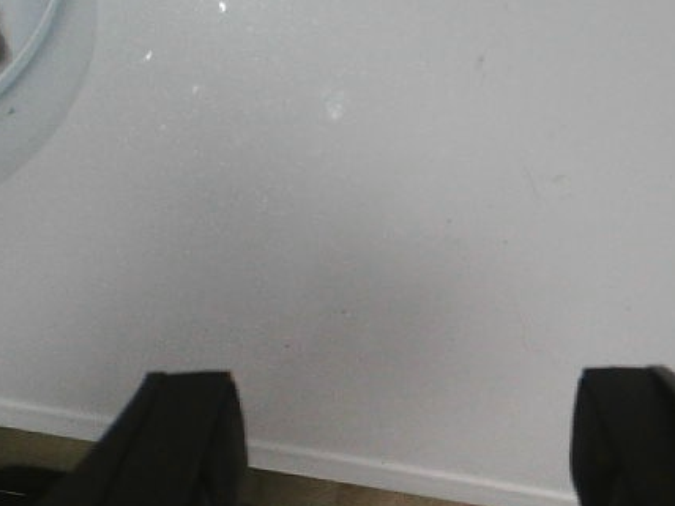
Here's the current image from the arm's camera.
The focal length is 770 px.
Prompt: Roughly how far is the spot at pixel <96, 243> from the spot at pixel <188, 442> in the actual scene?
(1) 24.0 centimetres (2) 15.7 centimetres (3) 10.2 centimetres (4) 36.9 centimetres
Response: 1

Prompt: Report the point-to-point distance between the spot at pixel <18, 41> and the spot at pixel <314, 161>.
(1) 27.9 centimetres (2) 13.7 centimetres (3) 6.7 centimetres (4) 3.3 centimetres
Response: 2

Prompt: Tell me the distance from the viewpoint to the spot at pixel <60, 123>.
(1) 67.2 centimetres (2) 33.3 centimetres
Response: 2

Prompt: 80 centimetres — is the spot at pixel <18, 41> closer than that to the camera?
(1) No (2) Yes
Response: 2

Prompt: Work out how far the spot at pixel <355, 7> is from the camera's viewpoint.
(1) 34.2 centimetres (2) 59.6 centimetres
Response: 1

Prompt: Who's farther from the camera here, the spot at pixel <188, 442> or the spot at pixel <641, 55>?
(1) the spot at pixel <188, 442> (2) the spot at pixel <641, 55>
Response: 2

